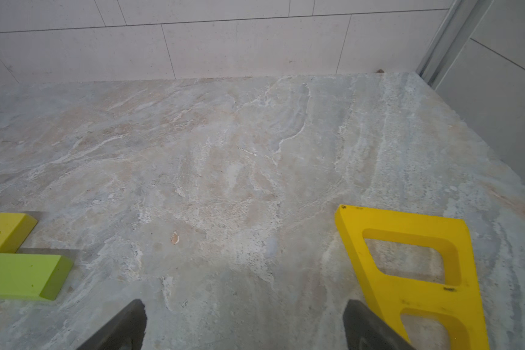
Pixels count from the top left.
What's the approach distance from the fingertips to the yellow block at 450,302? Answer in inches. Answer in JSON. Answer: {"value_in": 1.2}
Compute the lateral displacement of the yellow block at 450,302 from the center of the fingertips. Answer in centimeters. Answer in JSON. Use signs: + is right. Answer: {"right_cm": 14.0}
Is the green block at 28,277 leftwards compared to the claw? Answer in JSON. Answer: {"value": true}
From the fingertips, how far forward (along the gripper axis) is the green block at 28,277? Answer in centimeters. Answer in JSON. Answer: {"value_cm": 5.3}
